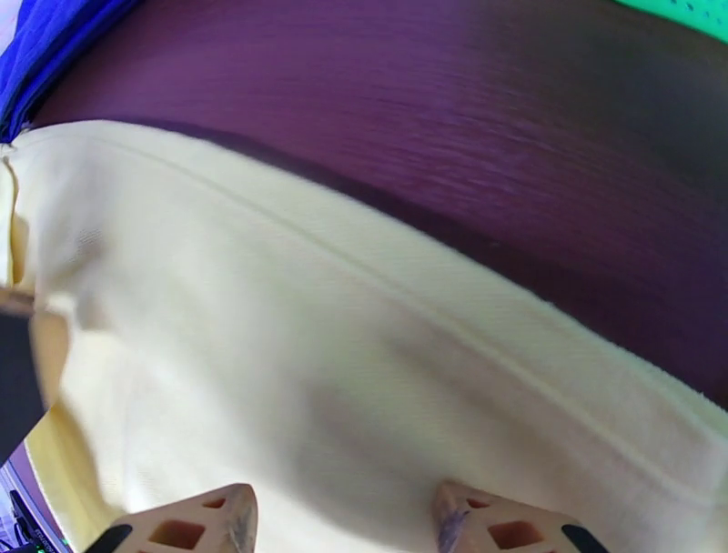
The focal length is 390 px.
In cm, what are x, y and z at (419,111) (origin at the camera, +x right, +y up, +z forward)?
(1.7, 5.3, 9.7)

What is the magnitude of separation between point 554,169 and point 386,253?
0.165 ft

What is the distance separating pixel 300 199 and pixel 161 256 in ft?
0.194

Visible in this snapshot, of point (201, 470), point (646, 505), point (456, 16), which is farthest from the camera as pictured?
point (201, 470)

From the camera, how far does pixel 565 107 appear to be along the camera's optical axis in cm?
8.2

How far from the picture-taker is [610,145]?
79mm

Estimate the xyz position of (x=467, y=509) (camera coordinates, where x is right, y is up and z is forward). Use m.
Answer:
(0.024, -0.046, 0.073)

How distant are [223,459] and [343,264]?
7.6 centimetres

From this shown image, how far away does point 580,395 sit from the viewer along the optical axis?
0.078 metres

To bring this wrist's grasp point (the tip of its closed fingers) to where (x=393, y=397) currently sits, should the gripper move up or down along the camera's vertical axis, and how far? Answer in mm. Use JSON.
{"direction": "up", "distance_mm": 24}

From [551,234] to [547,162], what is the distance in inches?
0.76

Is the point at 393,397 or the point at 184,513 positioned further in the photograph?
the point at 393,397

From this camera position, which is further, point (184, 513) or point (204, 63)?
point (204, 63)

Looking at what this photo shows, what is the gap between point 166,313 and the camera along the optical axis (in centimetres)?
12.3

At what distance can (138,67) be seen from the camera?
0.141 metres

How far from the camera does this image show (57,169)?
16.5 centimetres

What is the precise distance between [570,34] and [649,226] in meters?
0.063

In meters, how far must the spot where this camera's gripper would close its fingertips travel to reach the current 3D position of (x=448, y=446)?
0.024

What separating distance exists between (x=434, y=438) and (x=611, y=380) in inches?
1.88

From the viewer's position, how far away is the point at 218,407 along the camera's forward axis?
0.374 ft

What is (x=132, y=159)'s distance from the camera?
0.444 feet

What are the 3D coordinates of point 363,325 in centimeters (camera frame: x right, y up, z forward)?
(0.1, -0.6, 9.8)

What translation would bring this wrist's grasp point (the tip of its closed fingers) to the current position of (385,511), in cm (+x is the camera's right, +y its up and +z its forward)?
(0.5, -1.0, 0.5)

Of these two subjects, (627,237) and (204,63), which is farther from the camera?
(204,63)

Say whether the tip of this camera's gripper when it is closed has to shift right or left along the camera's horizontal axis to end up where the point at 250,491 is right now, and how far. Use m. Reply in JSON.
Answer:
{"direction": "left", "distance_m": 0.029}

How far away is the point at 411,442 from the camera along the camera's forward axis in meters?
0.094

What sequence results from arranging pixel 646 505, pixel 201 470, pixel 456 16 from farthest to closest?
pixel 201 470 > pixel 456 16 > pixel 646 505
